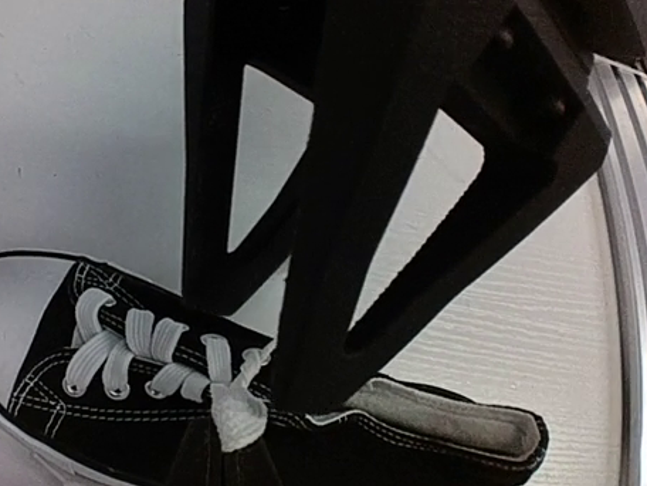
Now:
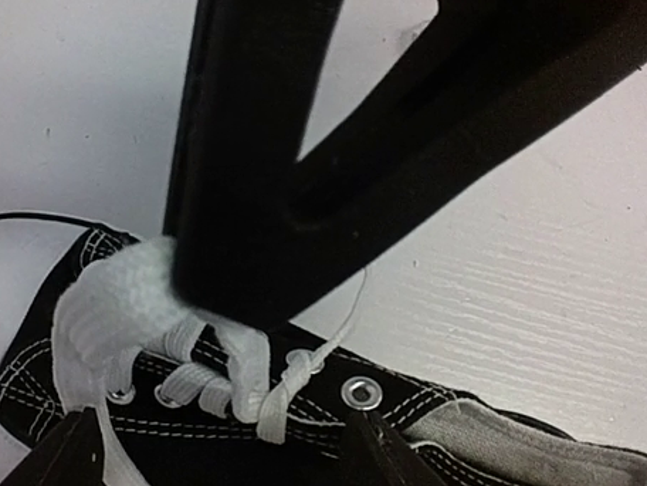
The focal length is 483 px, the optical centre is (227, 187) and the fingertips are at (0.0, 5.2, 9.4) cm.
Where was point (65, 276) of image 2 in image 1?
[64, 302]
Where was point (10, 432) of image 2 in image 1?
[28, 433]
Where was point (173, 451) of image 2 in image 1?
[161, 432]
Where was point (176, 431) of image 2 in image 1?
[164, 416]
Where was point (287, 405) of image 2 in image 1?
[247, 390]
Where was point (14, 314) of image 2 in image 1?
[24, 336]
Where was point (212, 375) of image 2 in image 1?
[189, 371]
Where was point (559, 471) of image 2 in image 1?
[459, 425]
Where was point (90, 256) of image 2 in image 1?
[81, 285]
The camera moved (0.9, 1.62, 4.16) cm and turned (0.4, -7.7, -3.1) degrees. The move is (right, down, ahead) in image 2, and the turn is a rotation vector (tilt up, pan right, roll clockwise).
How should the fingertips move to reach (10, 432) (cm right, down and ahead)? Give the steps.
Match in image 1: (28, 433)
Lens distortion: large, but it mostly cancels out here
Corrected for the turn = (28, 433) rotated by (-0.4, 7.7, 3.1) degrees = (88, 417)
Parallax in x = 88 - 10 = 78 px
Pixels from centre = 88 - 227 = -139 px
Depth = (focal length · move right - pixels from centre · move ahead) / parallax = (483 · 0.9 - (-139) · 4.16) / 78 = (434.7 - (-578.24)) / 78 = 1012.94 / 78 = 13.0 cm
Right of the camera ≈ -7.0 cm
Down from the camera ≈ 7.8 cm
Offset = (right, down, depth) - fingertips = (-7.0, 7.8, 13.0) - (0.0, 5.2, 9.4) = (-7.0, 2.6, 3.6) cm
Between the fingers? no
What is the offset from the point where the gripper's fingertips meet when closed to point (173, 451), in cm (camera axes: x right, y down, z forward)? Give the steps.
Match in image 1: (161, 432)
Lens distortion: too large to triangulate
Estimated depth ≈ 12.6 cm
Right of the camera ≈ -1.6 cm
Down from the camera ≈ 7.7 cm
Offset = (right, down, depth) - fingertips = (-1.6, 7.7, 12.6) - (0.0, 5.2, 9.4) = (-1.6, 2.5, 3.2) cm
Between the fingers? no
